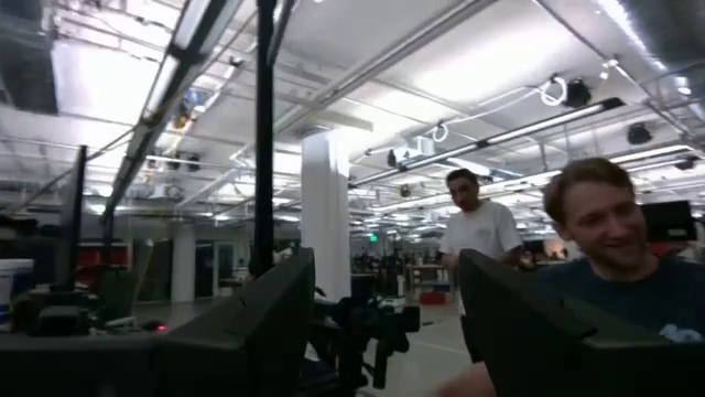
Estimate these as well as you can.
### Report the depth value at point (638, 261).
about 2.1 feet

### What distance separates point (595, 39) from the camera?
about 9.0 feet

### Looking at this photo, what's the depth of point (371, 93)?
about 11.4 feet

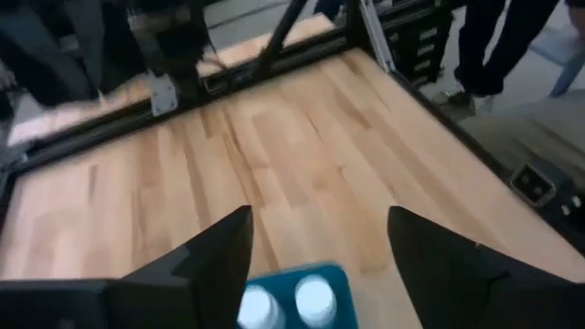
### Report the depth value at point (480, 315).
about 0.2 feet

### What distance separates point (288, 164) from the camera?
about 1.6 feet

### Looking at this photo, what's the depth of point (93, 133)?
about 1.9 feet

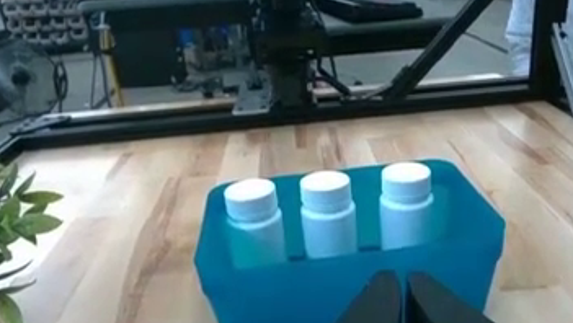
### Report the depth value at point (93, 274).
about 1.4 feet

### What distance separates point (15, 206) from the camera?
about 1.2 feet

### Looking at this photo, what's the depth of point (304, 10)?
about 2.2 feet

